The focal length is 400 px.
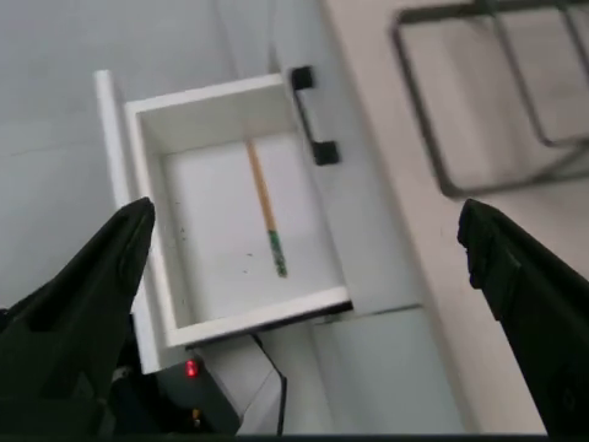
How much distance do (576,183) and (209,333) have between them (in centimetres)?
38.1

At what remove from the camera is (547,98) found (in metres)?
0.262

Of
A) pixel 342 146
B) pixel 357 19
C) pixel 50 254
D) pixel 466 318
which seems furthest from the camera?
pixel 50 254

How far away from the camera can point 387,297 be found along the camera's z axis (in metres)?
0.359

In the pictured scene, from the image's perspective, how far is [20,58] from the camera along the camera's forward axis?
1.132 meters

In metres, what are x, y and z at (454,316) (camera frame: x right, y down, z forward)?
(0.087, 0.052, 0.221)

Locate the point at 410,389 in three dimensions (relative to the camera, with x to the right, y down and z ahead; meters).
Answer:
(0.096, 0.141, 0.336)

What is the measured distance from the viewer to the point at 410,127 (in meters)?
0.251

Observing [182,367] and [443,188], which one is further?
[182,367]

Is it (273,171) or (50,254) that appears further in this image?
(50,254)

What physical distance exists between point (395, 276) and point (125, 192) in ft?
1.080

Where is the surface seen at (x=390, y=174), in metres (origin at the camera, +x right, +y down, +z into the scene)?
(0.057, -0.028, 0.244)

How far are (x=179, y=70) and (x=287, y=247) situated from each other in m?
0.709

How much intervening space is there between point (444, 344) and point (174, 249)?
458 mm

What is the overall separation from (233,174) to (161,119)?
0.496ft

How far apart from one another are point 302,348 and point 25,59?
44.28 inches

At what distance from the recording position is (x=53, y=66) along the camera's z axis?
1.119m

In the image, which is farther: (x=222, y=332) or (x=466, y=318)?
(x=222, y=332)

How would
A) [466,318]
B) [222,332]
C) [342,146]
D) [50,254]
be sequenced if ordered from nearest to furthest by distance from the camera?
[466,318] → [342,146] → [222,332] → [50,254]

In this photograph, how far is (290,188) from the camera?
0.673 metres

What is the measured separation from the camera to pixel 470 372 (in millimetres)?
214

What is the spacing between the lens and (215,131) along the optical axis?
2.124ft

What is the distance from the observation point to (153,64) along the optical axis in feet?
3.605
